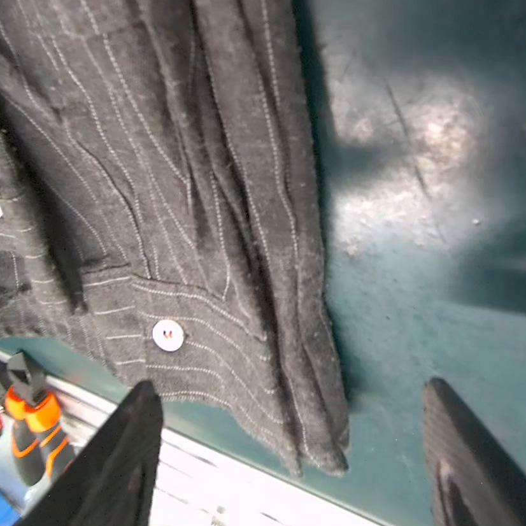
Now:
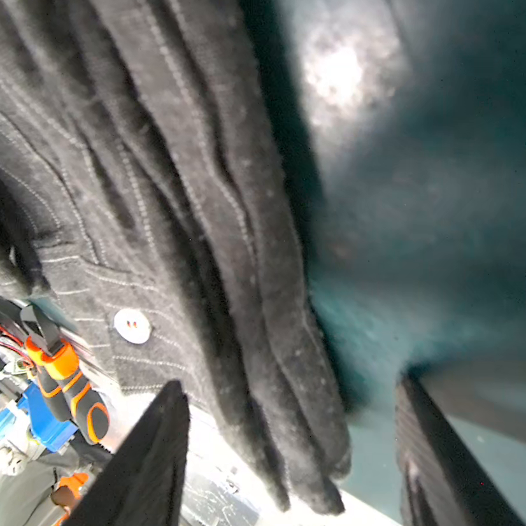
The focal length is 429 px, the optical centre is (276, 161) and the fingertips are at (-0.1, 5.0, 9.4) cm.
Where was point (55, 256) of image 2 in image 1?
[100, 279]
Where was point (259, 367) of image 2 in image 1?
[291, 341]
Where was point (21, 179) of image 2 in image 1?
[80, 213]
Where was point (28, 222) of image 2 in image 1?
[76, 252]
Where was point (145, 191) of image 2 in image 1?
[223, 208]
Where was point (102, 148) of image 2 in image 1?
[200, 177]
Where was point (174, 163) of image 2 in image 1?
[245, 188]
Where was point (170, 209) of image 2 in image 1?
[237, 221]
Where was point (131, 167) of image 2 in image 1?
[216, 191]
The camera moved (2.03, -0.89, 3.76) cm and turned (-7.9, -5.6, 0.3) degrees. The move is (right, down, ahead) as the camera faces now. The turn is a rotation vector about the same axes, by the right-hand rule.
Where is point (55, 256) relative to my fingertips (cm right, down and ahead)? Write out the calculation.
In image 1: (100, 279)
Lens distortion: small
With the camera's turn undone = (100, 279) rotated by (7.9, 5.6, -0.3) degrees = (152, 215)
Disparity in x = 152 - 55 = 97 px
Pixels from centre = 152 - 276 = -124 px
Depth = (focal length · move right - pixels from centre · move ahead) / disparity = (429 · 2.03 - (-124) · 3.76) / 97 = (870.87 - (-466.24)) / 97 = 1337.11 / 97 = 13.8 cm
Right of the camera ≈ -7.1 cm
Down from the camera ≈ 2.9 cm
From the fingertips = (right, down, depth) - fingertips = (-7.1, 2.9, 13.8) - (-0.1, 5.0, 9.4) = (-7.0, -2.1, 4.4) cm
Between the fingers? no
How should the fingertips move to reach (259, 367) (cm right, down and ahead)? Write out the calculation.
In image 1: (291, 341)
Lens distortion: small
With the camera's turn undone = (291, 341) rotated by (7.9, 5.6, -0.3) degrees = (332, 276)
Disparity in y = 276 - 367 = -91 px
Pixels from centre = 276 - 161 = 115 px
Depth = (focal length · move down - pixels from centre · move ahead) / disparity = (429 · (-0.89) - 115 · 3.76) / (-91) = (-381.81 - 432.4) / (-91) = -814.21 / (-91) = 8.9 cm
Right of the camera ≈ -0.4 cm
Down from the camera ≈ 4.0 cm
From the fingertips = (right, down, depth) - fingertips = (-0.4, 4.0, 8.9) - (-0.1, 5.0, 9.4) = (-0.3, -1.0, -0.5) cm
Between the fingers? maybe
